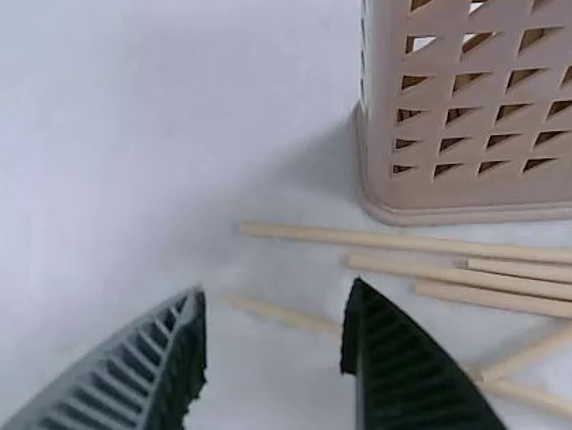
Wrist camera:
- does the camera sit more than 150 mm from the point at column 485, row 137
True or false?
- True
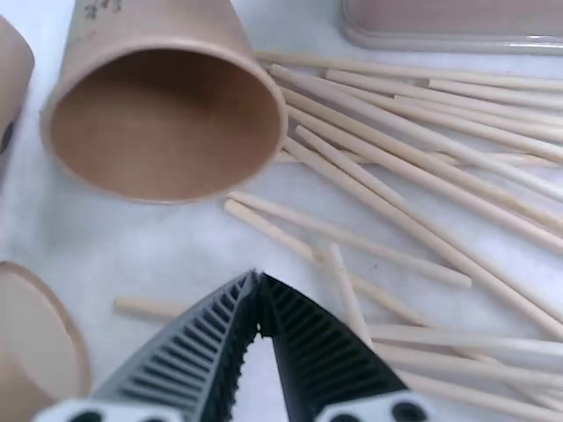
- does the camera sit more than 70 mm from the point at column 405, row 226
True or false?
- True
